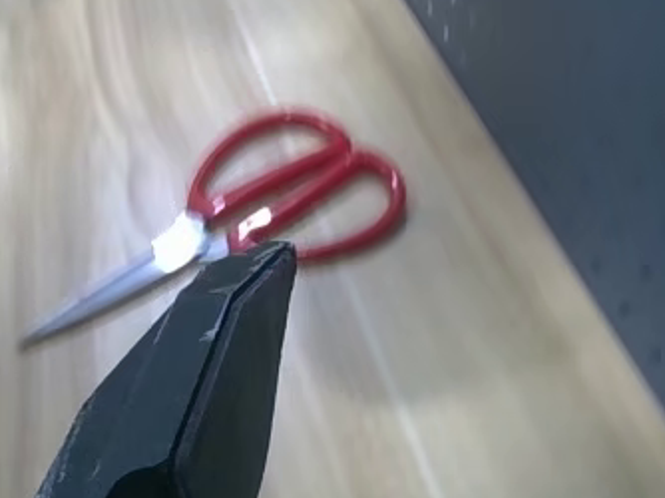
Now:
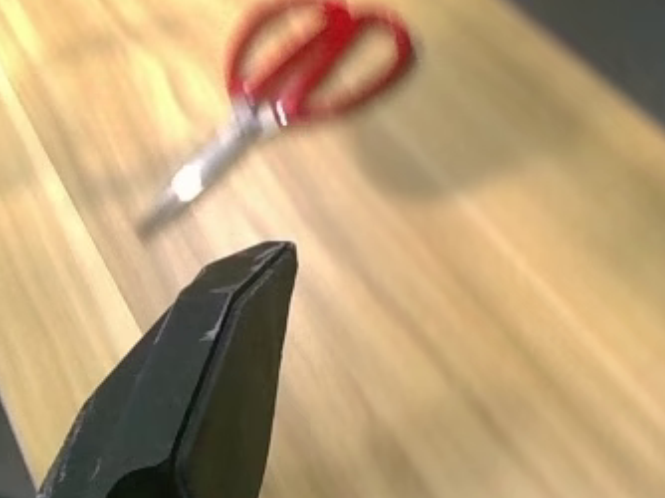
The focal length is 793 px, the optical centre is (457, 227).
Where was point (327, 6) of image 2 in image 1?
[329, 136]
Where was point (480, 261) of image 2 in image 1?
out of view
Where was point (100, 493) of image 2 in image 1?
on the gripper
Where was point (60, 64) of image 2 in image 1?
[20, 115]
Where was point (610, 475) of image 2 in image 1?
out of view
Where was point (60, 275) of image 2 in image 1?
out of view
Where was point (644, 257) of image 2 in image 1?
out of view
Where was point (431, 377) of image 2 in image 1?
out of view
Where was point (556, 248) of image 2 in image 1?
out of view
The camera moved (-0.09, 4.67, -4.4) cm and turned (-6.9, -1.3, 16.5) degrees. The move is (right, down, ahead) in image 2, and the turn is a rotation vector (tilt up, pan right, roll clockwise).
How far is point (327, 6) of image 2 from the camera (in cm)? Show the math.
In image 1: (329, 136)
Lens distortion: small
Corrected for the turn = (329, 136) rotated by (6.9, 1.3, -16.5) degrees = (310, 78)
Disparity in y = 78 - 6 = 72 px
Pixels from centre = 78 - 227 = -149 px
Depth = (focal length · move down - pixels from centre · move ahead) / disparity = (793 · 4.67 - (-149) · (-4.4)) / 72 = (3703.31 - 655.6) / 72 = 3047.71 / 72 = 42.3 cm
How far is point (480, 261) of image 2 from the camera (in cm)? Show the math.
In image 1: out of view, so can't triangulate
Depth by eye ≈ 32.0 cm
